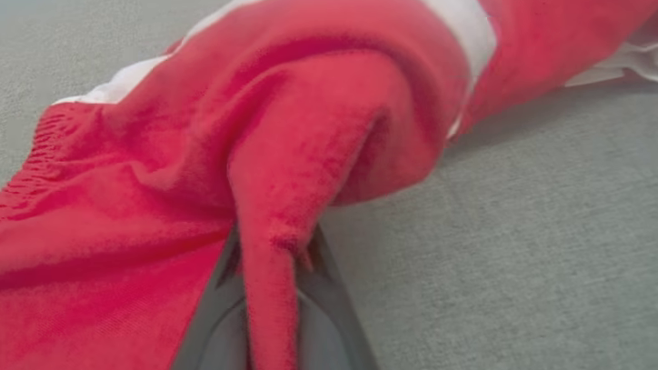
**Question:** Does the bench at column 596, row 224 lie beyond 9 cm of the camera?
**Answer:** yep

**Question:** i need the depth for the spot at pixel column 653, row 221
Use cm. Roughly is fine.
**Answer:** 16 cm

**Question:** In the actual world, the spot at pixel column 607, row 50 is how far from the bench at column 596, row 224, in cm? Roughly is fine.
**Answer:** 6 cm

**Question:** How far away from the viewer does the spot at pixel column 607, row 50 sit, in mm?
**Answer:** 168 mm

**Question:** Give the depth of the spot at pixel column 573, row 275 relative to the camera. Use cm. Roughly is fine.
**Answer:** 16 cm

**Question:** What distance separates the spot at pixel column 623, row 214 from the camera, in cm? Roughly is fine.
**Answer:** 17 cm

